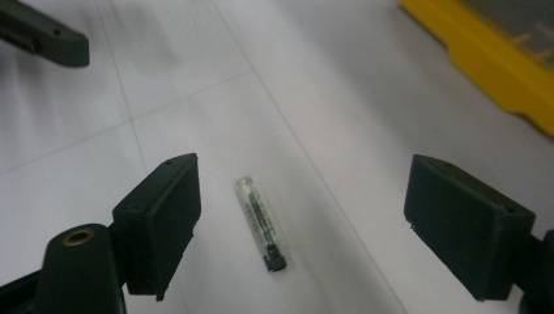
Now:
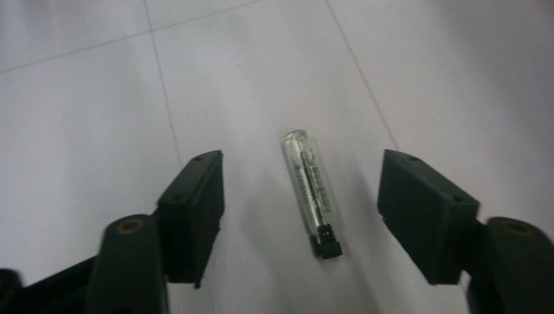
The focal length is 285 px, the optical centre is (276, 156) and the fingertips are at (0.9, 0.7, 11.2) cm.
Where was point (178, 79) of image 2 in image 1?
[154, 153]
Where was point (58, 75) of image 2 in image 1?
[60, 163]
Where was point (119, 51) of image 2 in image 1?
[108, 138]
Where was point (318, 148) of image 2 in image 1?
[263, 190]
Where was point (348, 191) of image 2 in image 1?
[290, 220]
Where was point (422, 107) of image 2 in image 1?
[339, 146]
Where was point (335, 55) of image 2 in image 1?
[270, 118]
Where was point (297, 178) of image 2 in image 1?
[248, 212]
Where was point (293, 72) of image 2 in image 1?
[239, 135]
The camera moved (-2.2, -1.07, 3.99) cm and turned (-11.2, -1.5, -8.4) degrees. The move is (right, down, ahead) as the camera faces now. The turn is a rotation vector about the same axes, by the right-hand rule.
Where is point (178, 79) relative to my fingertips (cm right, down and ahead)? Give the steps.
In image 1: (154, 153)
Lens distortion: small
Without the rotation = (154, 153) rotated by (11.2, 1.5, 8.4) degrees = (165, 79)
Disparity in x = 165 - 178 = -13 px
Pixels from centre = 165 - 276 = -111 px
Depth = (focal length × move right - pixels from centre × move ahead) / disparity = (285 × (-2.2) - (-111) × 3.99) / (-13) = (-627 - (-442.89)) / (-13) = -184.11 / (-13) = 14.2 cm
Right of the camera = (x - centre x) × depth / focal length = (178 - 276) × 14.2 / 285 = -4.9 cm
Down from the camera = (y - centre y) × depth / focal length = (79 - 156) × 14.2 / 285 = -3.8 cm
Offset = (right, down, depth) - fingertips = (-4.9, -3.8, 14.2) - (0.9, 0.7, 11.2) = (-5.8, -4.5, 3.0) cm
Would closing now pinch that exact spot? no
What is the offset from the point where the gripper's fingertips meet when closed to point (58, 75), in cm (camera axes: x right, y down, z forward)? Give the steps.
In image 1: (60, 163)
Lens distortion: small
Without the rotation = (60, 163) rotated by (11.2, 1.5, 8.4) degrees = (72, 76)
Disparity in x = 72 - 58 = 14 px
Pixels from centre = 72 - 276 = -204 px
Depth = (focal length × move right - pixels from centre × move ahead) / disparity = (285 × (-2.2) - (-204) × 3.99) / 14 = (-627 - (-813.96)) / 14 = 186.96 / 14 = 13.4 cm
Right of the camera ≈ -10.4 cm
Down from the camera ≈ -3.9 cm
Offset = (right, down, depth) - fingertips = (-10.4, -3.9, 13.4) - (0.9, 0.7, 11.2) = (-11.3, -4.6, 2.2) cm
Would closing now pinch that exact spot? no
